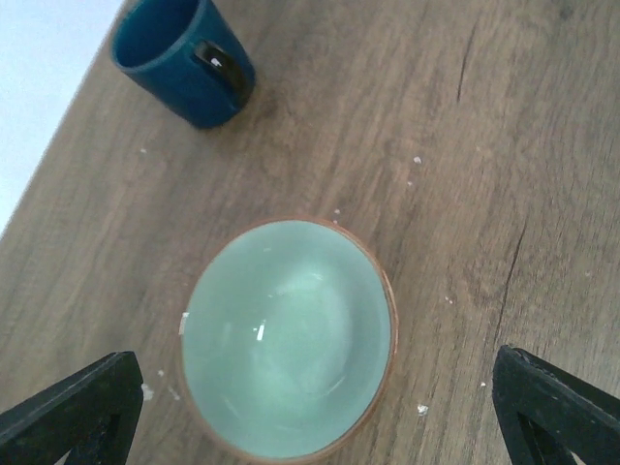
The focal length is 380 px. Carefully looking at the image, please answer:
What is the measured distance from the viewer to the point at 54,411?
65mm

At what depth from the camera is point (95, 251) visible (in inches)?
13.93

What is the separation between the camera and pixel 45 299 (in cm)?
35.8

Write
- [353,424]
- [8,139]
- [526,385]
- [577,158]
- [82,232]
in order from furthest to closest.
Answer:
1. [8,139]
2. [82,232]
3. [577,158]
4. [353,424]
5. [526,385]

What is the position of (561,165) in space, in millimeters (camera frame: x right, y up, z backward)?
(146, 42, -222)

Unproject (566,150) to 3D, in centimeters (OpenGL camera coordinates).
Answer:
(15.0, 5.1, -22.3)

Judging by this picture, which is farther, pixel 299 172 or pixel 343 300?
pixel 299 172

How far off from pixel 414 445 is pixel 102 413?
175 millimetres

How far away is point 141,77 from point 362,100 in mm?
167

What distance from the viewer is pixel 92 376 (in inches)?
3.03

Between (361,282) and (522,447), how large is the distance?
0.380ft

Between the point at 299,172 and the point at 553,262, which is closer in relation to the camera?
the point at 553,262

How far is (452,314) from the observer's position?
0.217 meters

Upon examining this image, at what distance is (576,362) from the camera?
0.188m

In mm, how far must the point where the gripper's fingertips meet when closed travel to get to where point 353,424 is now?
83

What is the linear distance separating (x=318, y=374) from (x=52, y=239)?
32.7 centimetres

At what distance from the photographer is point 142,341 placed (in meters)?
0.296

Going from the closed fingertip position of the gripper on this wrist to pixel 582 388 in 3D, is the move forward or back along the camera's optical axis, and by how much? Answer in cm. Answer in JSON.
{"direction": "back", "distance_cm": 2.6}

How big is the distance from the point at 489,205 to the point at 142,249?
0.908 feet

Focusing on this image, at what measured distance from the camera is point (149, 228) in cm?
33.6

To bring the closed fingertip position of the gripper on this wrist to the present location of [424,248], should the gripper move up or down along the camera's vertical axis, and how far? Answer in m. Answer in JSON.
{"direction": "up", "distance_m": 0.027}

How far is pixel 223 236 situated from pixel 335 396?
157 mm

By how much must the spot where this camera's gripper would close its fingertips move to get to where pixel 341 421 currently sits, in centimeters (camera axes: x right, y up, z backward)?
(1.2, -4.9, -7.5)

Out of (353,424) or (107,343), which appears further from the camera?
(107,343)

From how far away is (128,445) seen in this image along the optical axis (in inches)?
3.50

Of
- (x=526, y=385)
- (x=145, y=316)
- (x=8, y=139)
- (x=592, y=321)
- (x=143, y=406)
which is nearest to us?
(x=526, y=385)

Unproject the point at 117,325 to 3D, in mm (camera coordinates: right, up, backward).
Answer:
(-163, -74, -312)
